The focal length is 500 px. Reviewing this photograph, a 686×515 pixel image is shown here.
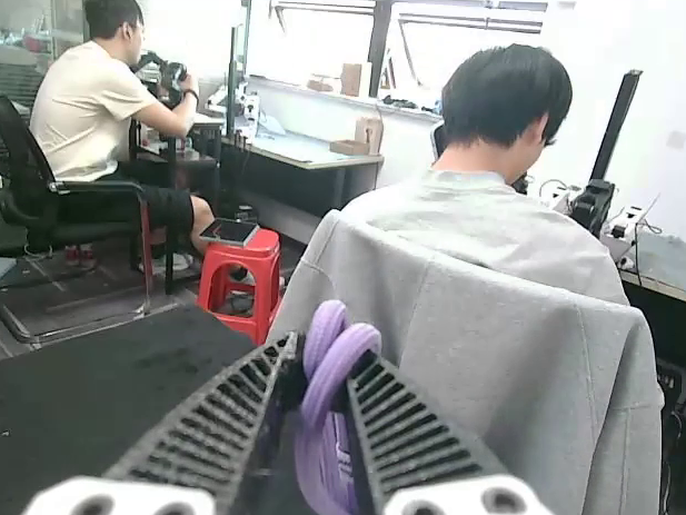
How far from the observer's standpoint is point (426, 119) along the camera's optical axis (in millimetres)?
2624

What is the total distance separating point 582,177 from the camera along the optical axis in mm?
2176

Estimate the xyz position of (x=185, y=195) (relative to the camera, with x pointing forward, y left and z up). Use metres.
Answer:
(2.129, 0.672, 0.265)

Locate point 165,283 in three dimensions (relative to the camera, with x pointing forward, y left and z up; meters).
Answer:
(2.291, 0.813, -0.117)

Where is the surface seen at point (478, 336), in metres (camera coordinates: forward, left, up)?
(0.668, -0.180, -0.105)

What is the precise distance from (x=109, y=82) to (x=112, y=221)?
54.1cm

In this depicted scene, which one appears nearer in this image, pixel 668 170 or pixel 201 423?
pixel 201 423

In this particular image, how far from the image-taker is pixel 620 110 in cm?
149.3

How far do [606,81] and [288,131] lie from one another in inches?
70.55

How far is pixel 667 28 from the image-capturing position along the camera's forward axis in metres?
1.893

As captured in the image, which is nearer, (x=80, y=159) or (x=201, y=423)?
(x=201, y=423)

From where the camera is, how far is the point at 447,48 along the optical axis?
259.8 cm

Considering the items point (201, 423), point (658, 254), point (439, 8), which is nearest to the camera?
point (201, 423)

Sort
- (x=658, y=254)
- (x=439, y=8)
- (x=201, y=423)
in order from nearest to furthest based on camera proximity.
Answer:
(x=201, y=423)
(x=658, y=254)
(x=439, y=8)

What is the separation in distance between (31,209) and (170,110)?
65.3 centimetres

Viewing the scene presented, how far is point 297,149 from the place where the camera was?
2713 millimetres

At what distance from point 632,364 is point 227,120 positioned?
2.315 m

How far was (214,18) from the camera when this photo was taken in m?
3.058

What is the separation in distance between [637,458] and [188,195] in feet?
6.176

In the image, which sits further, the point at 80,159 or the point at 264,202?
the point at 264,202

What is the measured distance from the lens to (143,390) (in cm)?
65.5

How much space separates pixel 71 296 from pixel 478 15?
229.6 cm

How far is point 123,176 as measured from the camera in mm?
2162
